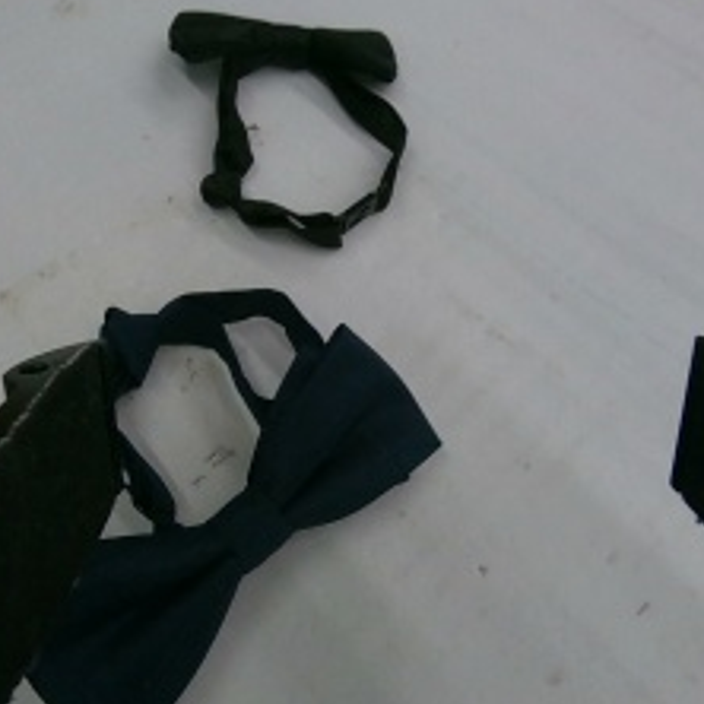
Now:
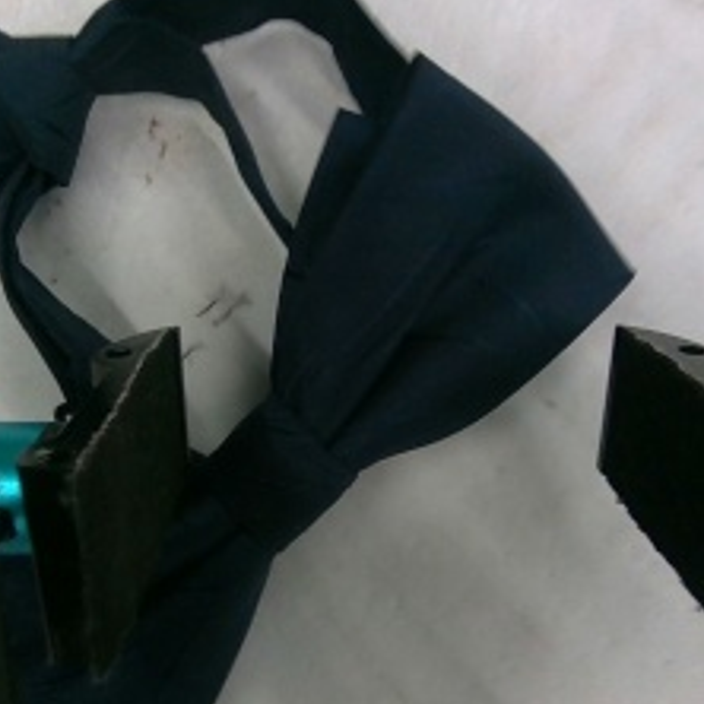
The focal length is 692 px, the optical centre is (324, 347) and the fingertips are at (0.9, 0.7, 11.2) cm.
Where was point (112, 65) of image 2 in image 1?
[174, 328]
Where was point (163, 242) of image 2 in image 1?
[188, 421]
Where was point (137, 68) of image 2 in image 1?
[186, 330]
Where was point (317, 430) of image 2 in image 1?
[276, 499]
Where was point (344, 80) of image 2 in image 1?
[292, 345]
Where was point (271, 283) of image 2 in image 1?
[249, 444]
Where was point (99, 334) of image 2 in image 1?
[149, 465]
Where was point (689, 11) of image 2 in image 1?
[471, 320]
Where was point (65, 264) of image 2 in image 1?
[132, 429]
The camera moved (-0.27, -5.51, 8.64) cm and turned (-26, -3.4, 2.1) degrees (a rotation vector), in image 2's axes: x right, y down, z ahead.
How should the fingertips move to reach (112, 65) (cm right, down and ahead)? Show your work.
Same point in image 1: (174, 328)
Lens distortion: small
Corrected for the turn = (174, 328) rotated by (26, 3.4, -2.1) degrees = (194, -6)
Shift in x = 194 - 112 = 82 px
Pixels from centre = 194 - 324 = -130 px
Depth = (focal length * move right - pixels from centre * move ahead) / shift = (692 * (-0.27) - (-130) * 8.64) / 82 = (-186.84 - (-1123.2)) / 82 = 936.36 / 82 = 11.4 cm
Right of the camera = (x - centre x) * depth / focal length = (112 - 324) * 11.4 / 692 = -3.5 cm
Down from the camera = (y - centre y) * depth / focal length = (65 - 347) * 11.4 / 692 = -4.6 cm
From the fingertips = (right, down, depth) - fingertips = (-3.5, -4.6, 11.4) - (0.9, 0.7, 11.2) = (-4.4, -5.3, 0.2) cm
Would closing now pinch that exact spot? no
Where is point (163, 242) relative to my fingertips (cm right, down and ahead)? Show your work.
Same point in image 1: (188, 421)
Lens distortion: small
Corrected for the turn = (188, 421) rotated by (26, 3.4, -2.1) degrees = (221, 102)
Shift in y = 102 - 242 = -140 px
Pixels from centre = 102 - 347 = -245 px
Depth = (focal length * move down - pixels from centre * move ahead) / shift = (692 * (-5.51) - (-245) * 8.64) / (-140) = (-3812.92 - (-2116.8)) / (-140) = -1696.12 / (-140) = 12.1 cm
Right of the camera = (x - centre x) * depth / focal length = (163 - 324) * 12.1 / 692 = -2.8 cm
Down from the camera = (y - centre y) * depth / focal length = (242 - 347) * 12.1 / 692 = -1.8 cm
From the fingertips = (right, down, depth) - fingertips = (-2.8, -1.8, 12.1) - (0.9, 0.7, 11.2) = (-3.7, -2.5, 0.9) cm
Would closing now pinch that exact spot? no
